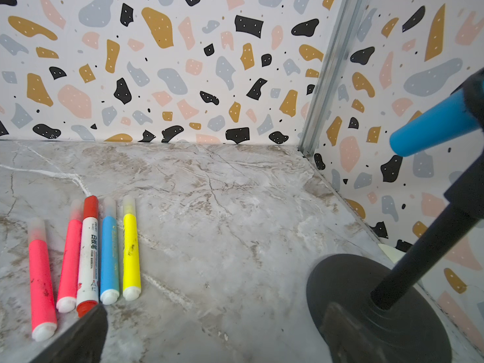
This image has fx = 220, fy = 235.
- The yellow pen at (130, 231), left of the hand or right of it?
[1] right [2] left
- [2]
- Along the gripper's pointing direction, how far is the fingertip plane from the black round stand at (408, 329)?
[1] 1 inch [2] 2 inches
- [2]
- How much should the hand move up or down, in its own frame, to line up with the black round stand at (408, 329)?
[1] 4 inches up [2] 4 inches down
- [2]
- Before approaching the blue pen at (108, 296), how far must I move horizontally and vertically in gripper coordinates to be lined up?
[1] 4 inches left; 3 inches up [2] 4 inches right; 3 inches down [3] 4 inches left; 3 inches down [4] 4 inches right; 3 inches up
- [3]
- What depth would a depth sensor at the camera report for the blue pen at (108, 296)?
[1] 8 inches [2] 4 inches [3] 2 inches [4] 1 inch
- [1]
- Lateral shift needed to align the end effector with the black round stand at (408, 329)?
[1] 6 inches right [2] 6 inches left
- [1]
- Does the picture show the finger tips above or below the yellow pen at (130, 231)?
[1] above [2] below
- [2]
